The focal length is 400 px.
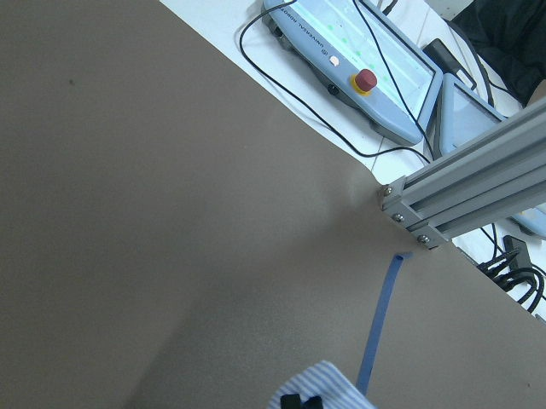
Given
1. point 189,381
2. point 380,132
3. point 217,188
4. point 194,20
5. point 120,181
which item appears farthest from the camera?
point 380,132

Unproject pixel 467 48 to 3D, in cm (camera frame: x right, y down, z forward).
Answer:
(45.2, -37.0, 92.0)

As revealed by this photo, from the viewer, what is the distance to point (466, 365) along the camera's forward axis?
13.35 inches

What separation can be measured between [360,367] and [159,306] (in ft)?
0.492

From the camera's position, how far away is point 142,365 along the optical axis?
0.212 metres

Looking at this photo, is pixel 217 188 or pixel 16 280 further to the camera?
pixel 217 188

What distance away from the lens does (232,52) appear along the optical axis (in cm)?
49.7

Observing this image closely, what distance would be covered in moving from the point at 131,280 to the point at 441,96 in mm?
630

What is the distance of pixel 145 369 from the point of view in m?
0.212

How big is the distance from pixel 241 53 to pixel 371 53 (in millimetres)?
222

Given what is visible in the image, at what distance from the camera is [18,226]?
0.209 metres

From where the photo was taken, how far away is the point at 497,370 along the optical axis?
35.8 centimetres

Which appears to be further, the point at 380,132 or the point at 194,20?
the point at 380,132

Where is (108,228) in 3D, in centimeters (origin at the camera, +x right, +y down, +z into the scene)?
(-9.6, 1.3, 23.2)

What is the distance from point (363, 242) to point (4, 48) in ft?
0.941

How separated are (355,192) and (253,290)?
0.462 feet

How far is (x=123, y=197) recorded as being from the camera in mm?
244

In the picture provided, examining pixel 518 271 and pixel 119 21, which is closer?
pixel 119 21

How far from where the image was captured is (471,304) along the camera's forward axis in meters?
0.374

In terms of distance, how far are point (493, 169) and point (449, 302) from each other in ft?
0.442

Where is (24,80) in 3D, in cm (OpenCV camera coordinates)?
(-15.2, -7.7, 24.1)

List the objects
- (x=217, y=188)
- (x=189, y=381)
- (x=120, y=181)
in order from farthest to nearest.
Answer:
(x=217, y=188), (x=120, y=181), (x=189, y=381)

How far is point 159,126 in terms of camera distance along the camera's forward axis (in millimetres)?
278
